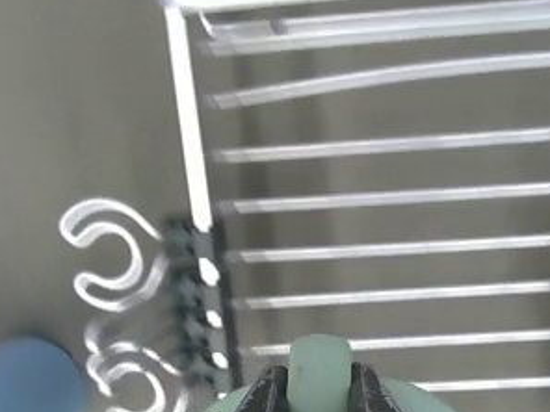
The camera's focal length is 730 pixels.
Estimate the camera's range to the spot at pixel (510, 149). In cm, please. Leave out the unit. 35.6
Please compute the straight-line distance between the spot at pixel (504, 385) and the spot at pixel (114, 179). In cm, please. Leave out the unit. 23.4
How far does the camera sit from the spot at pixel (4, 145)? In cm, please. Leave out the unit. 39.7
